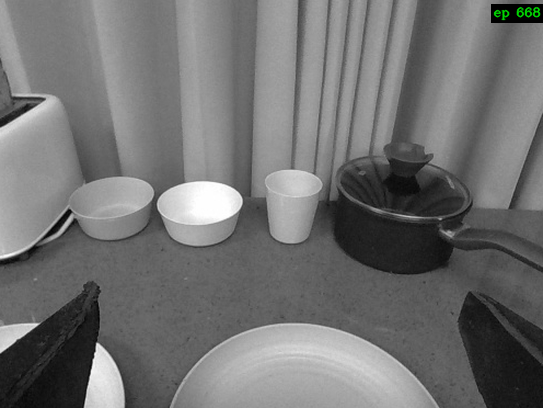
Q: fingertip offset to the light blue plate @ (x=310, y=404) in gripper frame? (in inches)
2.1 inches right, 10.7 inches down, 6.6 inches forward
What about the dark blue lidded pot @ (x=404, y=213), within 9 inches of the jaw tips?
no
